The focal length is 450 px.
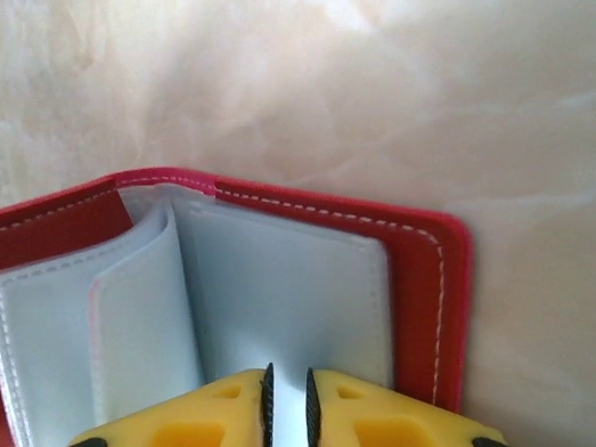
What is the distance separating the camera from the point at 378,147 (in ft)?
0.253

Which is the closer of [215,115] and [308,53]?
[308,53]

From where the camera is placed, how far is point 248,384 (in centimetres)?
8.1

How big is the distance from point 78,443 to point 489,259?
66mm

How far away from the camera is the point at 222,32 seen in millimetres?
96

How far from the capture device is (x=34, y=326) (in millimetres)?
76

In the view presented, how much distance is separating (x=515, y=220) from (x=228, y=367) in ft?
0.253

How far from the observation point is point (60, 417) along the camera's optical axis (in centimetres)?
8.1

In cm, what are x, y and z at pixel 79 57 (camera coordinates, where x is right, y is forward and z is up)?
(-7.2, 14.5, 5.5)

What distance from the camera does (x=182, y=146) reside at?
11.7 cm

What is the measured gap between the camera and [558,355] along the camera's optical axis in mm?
66

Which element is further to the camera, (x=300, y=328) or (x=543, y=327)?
(x=300, y=328)

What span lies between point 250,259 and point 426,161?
0.042 m

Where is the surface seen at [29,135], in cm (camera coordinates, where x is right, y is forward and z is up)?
(-12.1, 19.7, 4.0)

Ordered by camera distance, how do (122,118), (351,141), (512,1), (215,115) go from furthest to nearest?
1. (122,118)
2. (215,115)
3. (351,141)
4. (512,1)

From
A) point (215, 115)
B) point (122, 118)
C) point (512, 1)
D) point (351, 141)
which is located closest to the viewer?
point (512, 1)

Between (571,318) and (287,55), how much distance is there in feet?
0.212

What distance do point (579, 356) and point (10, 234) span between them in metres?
0.098

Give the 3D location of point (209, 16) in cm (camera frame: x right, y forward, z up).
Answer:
(-2.0, 9.7, 4.5)

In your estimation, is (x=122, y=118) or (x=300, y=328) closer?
(x=300, y=328)

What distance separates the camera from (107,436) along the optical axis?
6.4 cm

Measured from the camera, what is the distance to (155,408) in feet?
0.236
